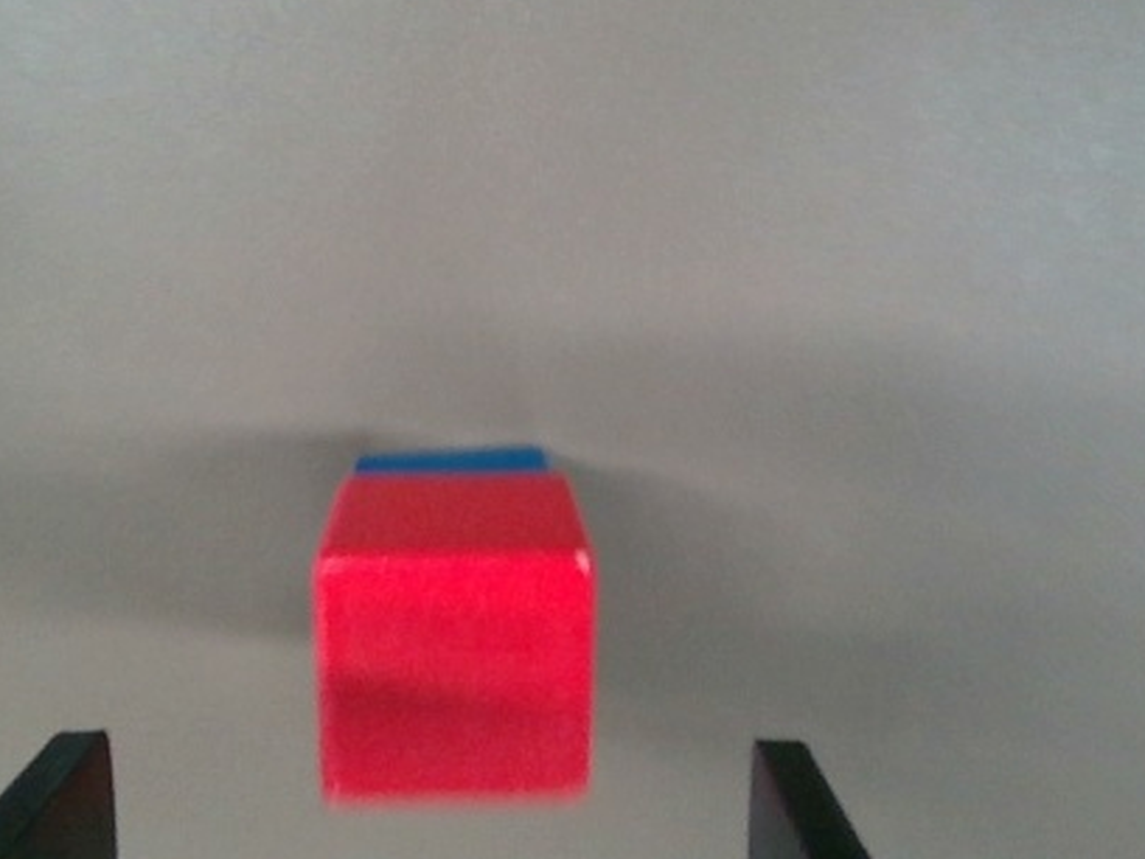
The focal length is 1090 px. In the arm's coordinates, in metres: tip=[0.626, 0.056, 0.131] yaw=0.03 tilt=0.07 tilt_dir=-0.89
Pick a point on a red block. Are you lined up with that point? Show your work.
Red block: at (456, 579)
Spot straight below the gripper: (445, 646)
Offset right in the image ≈ 0.002 m
Offset up in the image ≈ 0.013 m
Image right, in the arm's axes = (cos(yaw), sin(yaw)) = (cos(0.03), sin(0.03)) = (1.000, 0.030)
Image up, in the arm's axes = (-sin(yaw), cos(yaw)) = (-0.030, 1.000)
Move = offset right × image right + offset up × image up = 0.002 × (1.000, 0.030) + 0.013 × (-0.030, 1.000) = (0.002, 0.013) m
Target = tip + move = (0.626, 0.056) + (0.002, 0.013) = (0.628, 0.069) m
Length of the move = √(0.002² + 0.013²) = 0.013 m
Lined up (within 0.02 m)? 0.013 < 0.02, so yes
